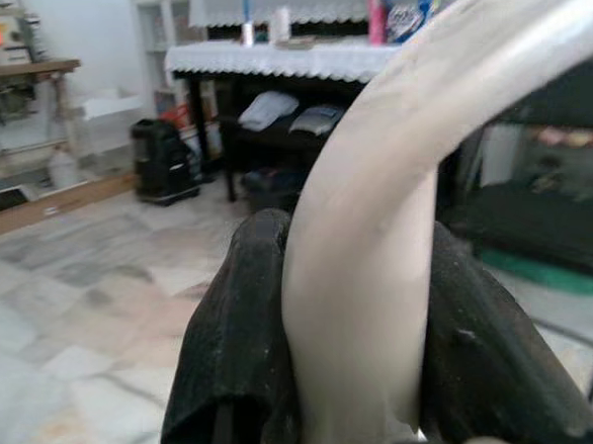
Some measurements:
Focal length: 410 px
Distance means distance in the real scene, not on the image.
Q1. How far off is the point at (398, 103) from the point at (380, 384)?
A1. 4.8 centimetres

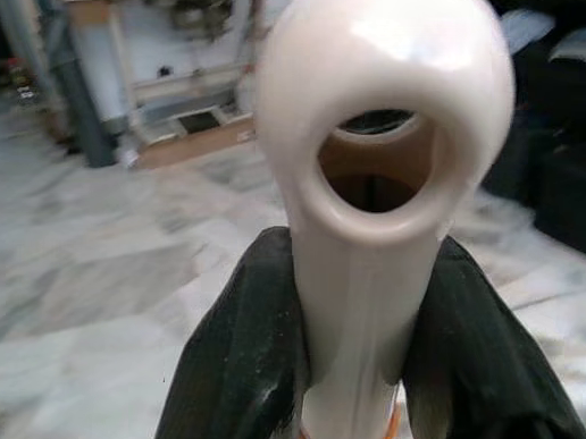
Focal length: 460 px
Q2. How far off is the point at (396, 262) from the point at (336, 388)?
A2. 3.4 centimetres

